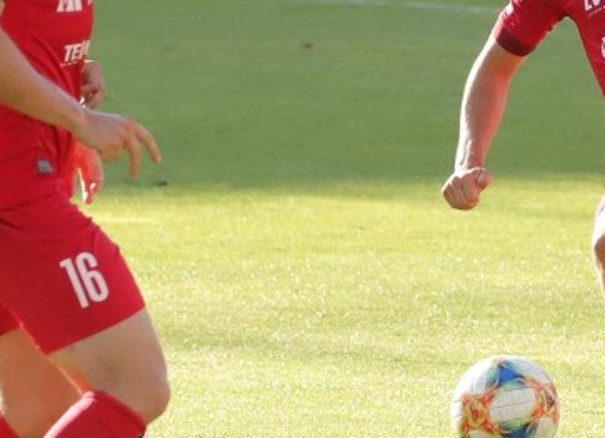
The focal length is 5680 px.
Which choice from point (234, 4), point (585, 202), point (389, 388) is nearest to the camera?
point (389, 388)

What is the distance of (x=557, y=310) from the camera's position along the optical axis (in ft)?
61.3

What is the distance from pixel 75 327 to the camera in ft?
35.7

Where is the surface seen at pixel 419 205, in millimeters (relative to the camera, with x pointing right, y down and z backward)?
(462, -53, -22481)

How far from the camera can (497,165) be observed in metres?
24.6

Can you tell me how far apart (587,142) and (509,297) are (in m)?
6.77

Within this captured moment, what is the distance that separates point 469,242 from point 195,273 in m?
1.73

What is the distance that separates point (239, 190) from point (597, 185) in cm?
159

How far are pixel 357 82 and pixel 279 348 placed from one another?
11.6 m

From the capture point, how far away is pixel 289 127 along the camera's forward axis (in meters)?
26.2

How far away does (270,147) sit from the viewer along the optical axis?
82.6 ft

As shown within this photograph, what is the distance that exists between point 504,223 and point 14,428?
10.5 metres

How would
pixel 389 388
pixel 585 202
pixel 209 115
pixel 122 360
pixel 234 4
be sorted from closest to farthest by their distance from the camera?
pixel 122 360
pixel 389 388
pixel 585 202
pixel 209 115
pixel 234 4

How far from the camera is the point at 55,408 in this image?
458 inches

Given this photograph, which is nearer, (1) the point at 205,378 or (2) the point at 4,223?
(2) the point at 4,223

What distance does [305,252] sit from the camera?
20.5 m

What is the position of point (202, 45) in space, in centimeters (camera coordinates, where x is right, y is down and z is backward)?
(-55, -96, -3130)

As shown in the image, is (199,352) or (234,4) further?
(234,4)

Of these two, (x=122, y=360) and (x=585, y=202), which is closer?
(x=122, y=360)

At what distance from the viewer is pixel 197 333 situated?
17748 mm

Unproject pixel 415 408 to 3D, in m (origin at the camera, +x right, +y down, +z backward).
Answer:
(0.32, 0.53, -15.82)

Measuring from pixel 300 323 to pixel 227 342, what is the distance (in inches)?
23.2

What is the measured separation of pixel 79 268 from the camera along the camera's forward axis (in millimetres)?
10886
